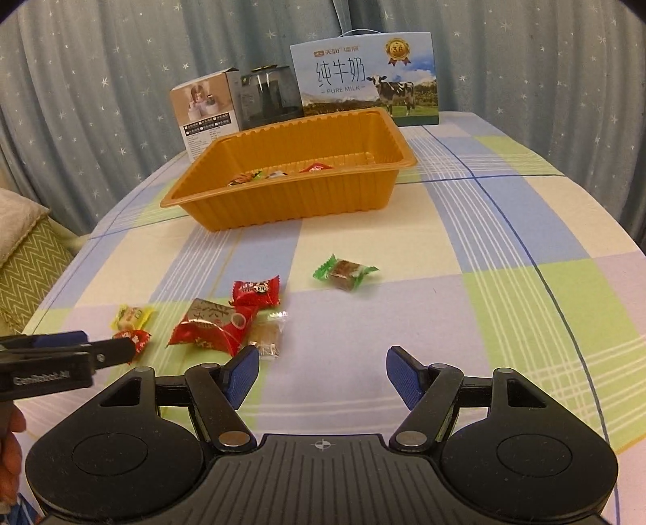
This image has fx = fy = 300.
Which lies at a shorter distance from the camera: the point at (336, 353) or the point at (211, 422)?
The point at (211, 422).
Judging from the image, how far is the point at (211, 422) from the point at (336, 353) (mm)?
139 millimeters.
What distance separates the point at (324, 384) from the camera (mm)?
179 millimeters.
